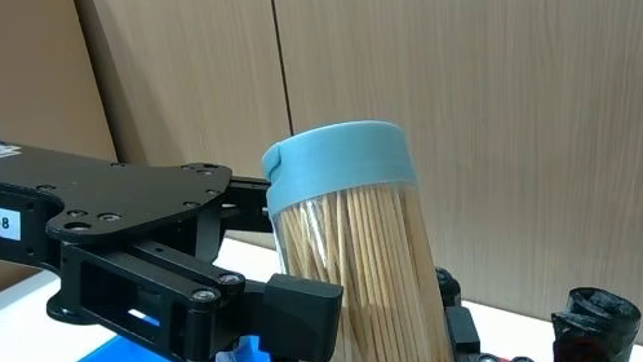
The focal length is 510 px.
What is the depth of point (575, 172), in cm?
51.0
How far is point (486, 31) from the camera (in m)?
0.508
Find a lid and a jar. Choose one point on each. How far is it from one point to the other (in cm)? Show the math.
Lid: at (331, 158), depth ≈ 14.0 cm
Jar: at (342, 197), depth ≈ 13.9 cm
Difference across the image ≈ 1.1 cm
Depth difference = 14.0 - 13.9 = 0.1 cm
Distance = √(difference across the image² + depth difference²) = √(1.1² + 0.1²) = 1.1 cm
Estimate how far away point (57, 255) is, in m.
0.150
